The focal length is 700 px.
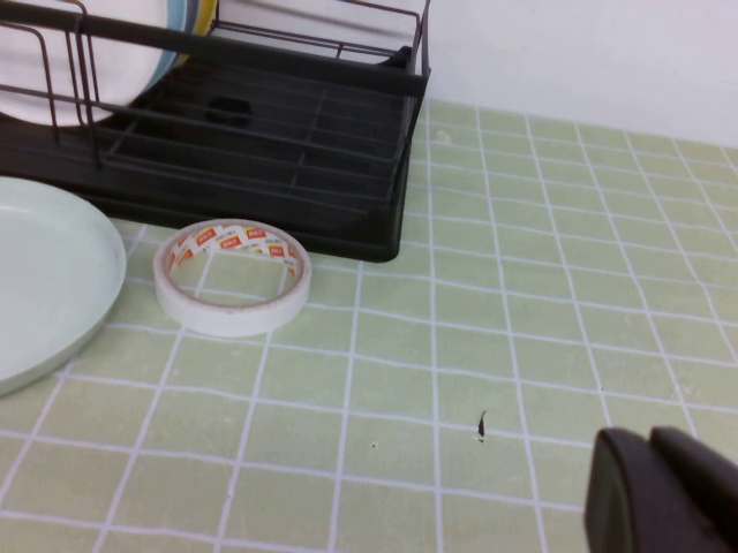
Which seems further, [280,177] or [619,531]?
[280,177]

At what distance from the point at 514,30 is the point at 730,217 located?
0.777ft

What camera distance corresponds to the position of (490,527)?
30.9cm

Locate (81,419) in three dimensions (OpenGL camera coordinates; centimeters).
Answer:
(-13.0, -5.9, -32.2)

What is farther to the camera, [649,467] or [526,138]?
[526,138]

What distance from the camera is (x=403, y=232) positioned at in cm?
47.2

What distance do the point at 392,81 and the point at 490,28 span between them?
28.5cm

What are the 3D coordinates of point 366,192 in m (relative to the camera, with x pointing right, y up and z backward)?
(0.000, 0.065, -0.455)

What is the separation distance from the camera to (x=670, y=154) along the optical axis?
61.2cm

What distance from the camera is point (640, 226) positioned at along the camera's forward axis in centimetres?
51.9

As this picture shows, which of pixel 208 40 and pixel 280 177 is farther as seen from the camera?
pixel 280 177

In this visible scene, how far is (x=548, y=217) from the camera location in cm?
51.1

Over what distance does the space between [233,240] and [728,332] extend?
31.2 centimetres

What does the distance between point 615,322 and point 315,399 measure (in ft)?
0.652

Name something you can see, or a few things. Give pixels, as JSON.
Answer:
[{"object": "rack", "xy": [290, 138]}]

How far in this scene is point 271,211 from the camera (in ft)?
1.436

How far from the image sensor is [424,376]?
371 millimetres

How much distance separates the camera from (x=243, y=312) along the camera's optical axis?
0.368m
